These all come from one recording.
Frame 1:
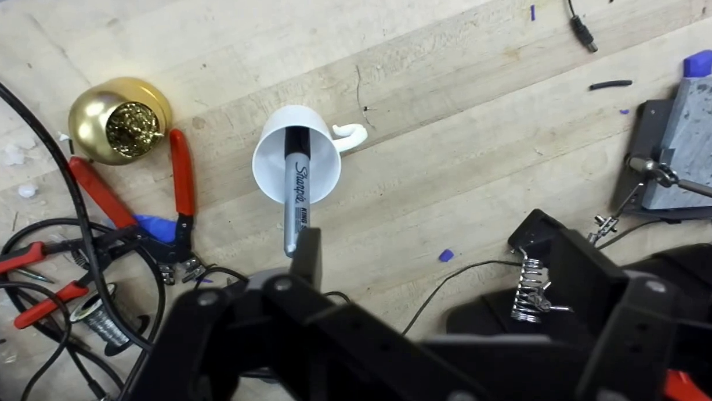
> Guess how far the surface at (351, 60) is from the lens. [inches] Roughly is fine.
Around 16 inches.
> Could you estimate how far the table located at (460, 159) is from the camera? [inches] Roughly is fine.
Around 18 inches.
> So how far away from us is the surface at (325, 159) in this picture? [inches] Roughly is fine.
Around 15 inches.
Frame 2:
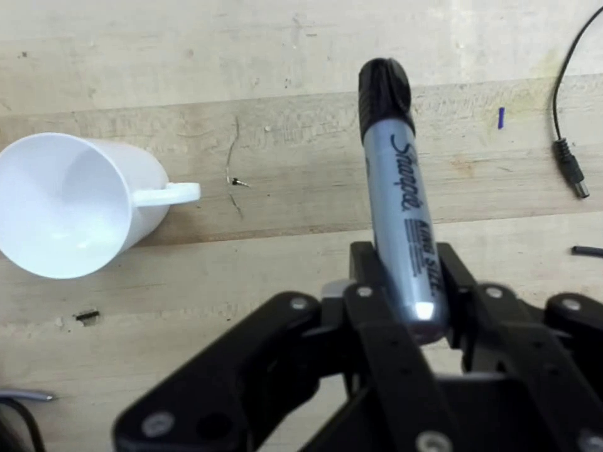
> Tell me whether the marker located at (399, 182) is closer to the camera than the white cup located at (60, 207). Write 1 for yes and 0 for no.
1
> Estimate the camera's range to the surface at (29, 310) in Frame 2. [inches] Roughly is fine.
Around 13 inches.
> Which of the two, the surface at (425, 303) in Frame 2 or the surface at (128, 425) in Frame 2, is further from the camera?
The surface at (425, 303) in Frame 2.
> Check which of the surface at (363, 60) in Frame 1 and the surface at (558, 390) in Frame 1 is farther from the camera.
The surface at (363, 60) in Frame 1.
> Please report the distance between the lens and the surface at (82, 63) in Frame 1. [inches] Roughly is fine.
Around 15 inches.
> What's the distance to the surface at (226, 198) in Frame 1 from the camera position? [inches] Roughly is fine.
Around 18 inches.
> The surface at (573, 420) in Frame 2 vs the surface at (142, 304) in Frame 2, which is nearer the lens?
The surface at (573, 420) in Frame 2.
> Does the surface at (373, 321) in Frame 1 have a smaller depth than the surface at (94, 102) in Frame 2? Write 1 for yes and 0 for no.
1
